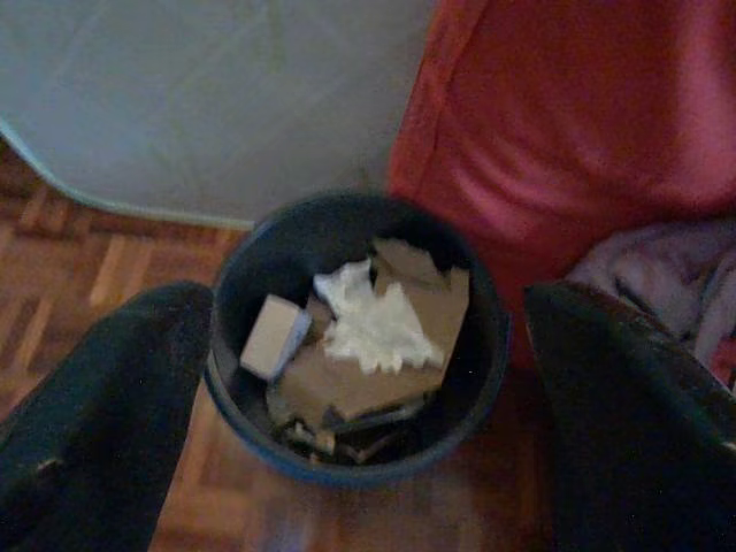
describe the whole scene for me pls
The camera looks down into a round dark bin holding brown cardboard-like scraps, a crumpled white piece and a small pale block. Red fabric hangs to the right, with a pale panel behind the bin. Two dark gripper fingers sit on either side.
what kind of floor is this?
It's a brown wooden parquet floor.
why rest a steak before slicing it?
Resting helps the meat hold on to its juices so less runs out when you cut it.
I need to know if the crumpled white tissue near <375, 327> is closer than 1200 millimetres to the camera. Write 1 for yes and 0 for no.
1
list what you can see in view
Dark bin, crumpled white tissue, brown cardboard, small box-like block, red fabric, gripper fingers
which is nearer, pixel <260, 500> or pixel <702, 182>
Pixel <702, 182>.
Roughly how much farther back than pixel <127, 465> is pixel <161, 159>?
592 millimetres.
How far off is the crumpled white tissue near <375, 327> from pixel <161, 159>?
388 millimetres.
